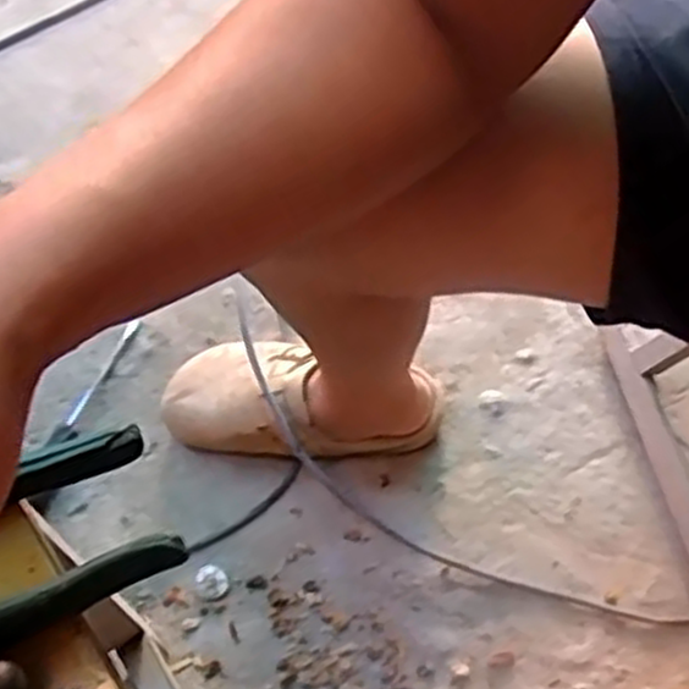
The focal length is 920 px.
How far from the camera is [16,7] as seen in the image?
105.7 centimetres

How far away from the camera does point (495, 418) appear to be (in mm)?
838

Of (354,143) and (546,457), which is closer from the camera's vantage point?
(354,143)

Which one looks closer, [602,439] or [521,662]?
[521,662]

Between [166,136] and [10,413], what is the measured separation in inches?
3.89

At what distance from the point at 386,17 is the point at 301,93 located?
0.04 meters

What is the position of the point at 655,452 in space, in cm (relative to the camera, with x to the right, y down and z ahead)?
(27.8, 9.6, 80.5)

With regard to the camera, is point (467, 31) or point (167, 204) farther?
point (467, 31)

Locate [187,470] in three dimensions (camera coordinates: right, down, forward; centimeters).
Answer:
(-14.2, 11.5, 84.3)

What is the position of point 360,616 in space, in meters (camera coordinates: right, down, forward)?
(0.014, 0.232, 0.770)

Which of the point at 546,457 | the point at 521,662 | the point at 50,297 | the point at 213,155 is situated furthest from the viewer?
the point at 546,457

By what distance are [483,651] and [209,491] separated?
282 millimetres

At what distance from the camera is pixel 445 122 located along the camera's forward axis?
0.35 meters

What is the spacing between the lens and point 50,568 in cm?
37.3

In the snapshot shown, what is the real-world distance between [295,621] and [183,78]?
0.56 meters

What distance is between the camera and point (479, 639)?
0.75 meters

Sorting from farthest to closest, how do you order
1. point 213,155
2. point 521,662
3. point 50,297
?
point 521,662 > point 213,155 > point 50,297

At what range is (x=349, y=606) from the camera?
2.542 feet

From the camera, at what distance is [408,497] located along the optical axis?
81.5 cm

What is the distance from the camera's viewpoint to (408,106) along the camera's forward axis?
0.34 meters

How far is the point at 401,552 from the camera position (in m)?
0.79

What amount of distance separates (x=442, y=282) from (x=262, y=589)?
423 millimetres

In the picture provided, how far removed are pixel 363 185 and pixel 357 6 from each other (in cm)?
5.9
